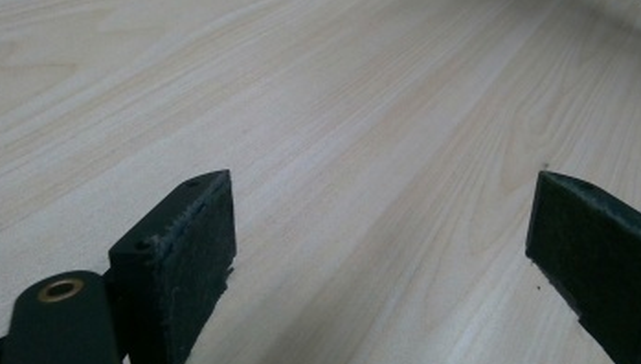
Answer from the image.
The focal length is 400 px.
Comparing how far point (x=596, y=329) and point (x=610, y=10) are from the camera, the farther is point (x=610, y=10).
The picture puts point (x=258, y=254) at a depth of 14.1 cm.
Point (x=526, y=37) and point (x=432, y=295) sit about 21.2 cm from each other.
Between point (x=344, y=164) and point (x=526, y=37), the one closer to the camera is point (x=344, y=164).
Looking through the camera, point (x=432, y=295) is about 14.8 cm away.
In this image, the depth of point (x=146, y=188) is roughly 14.4 cm.
